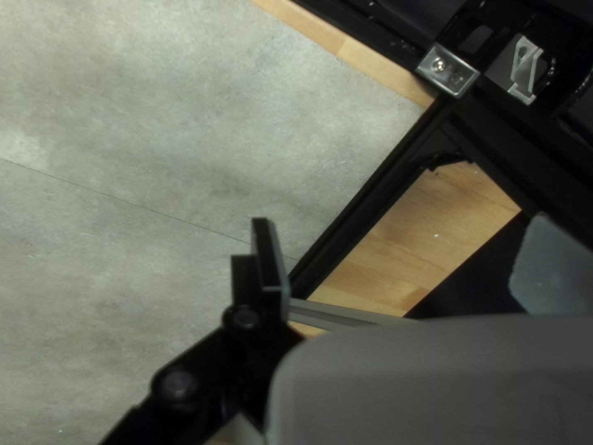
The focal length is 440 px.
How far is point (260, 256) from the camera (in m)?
0.12
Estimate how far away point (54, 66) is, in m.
0.28
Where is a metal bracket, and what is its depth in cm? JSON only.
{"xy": [447, 71], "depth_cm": 29.4}
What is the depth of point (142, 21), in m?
0.26
